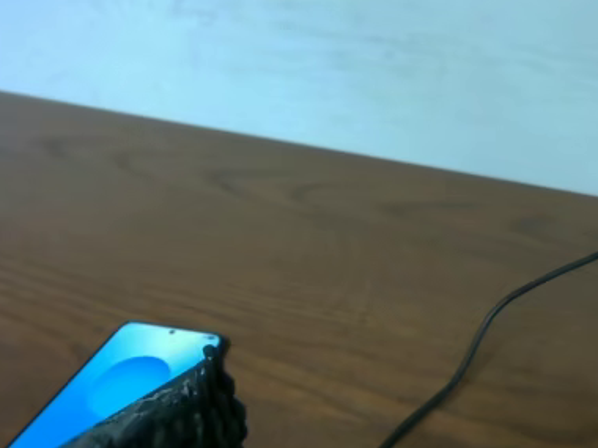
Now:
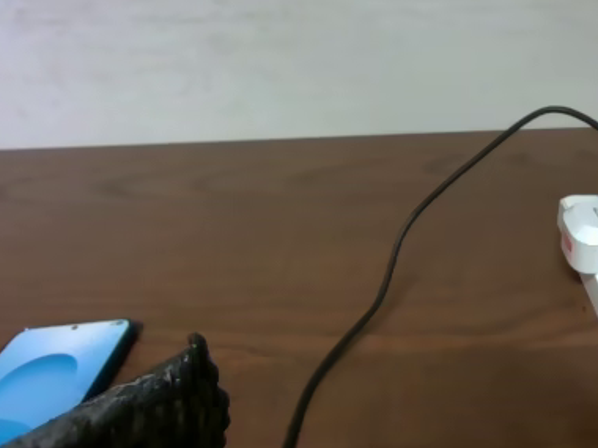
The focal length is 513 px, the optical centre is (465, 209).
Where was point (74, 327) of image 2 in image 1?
[172, 331]
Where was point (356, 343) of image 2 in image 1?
[425, 418]
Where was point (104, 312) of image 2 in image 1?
[195, 315]
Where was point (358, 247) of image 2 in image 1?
[439, 303]
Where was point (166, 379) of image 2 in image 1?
on the gripper
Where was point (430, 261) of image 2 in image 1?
[508, 339]
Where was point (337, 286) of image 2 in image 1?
[414, 345]
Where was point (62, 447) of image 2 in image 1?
on the gripper
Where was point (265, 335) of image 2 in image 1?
[339, 384]
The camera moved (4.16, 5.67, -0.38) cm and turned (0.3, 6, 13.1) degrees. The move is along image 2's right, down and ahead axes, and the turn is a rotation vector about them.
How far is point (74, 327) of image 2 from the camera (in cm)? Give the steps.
Match in image 1: (172, 331)
Lens distortion: small
Without the rotation = (172, 331) rotated by (-0.3, -6, -13.1) degrees = (135, 416)
Shift in y = 416 - 327 = 89 px
Pixels from centre = 416 - 209 = 207 px
Depth = (focal length * move down - pixels from centre * move ahead) / shift = (513 * 5.67 - 207 * (-0.38)) / 89 = (2908.71 - (-78.66)) / 89 = 2987.37 / 89 = 33.6 cm
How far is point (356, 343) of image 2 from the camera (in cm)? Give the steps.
Match in image 1: (425, 418)
Lens distortion: small
Without the rotation = (425, 418) rotated by (-0.3, -6, -13.1) degrees = (420, 433)
Shift in y = 433 - 343 = 90 px
Pixels from centre = 433 - 209 = 224 px
Depth = (focal length * move down - pixels from centre * move ahead) / shift = (513 * 5.67 - 224 * (-0.38)) / 90 = (2908.71 - (-85.12)) / 90 = 2993.83 / 90 = 33.3 cm
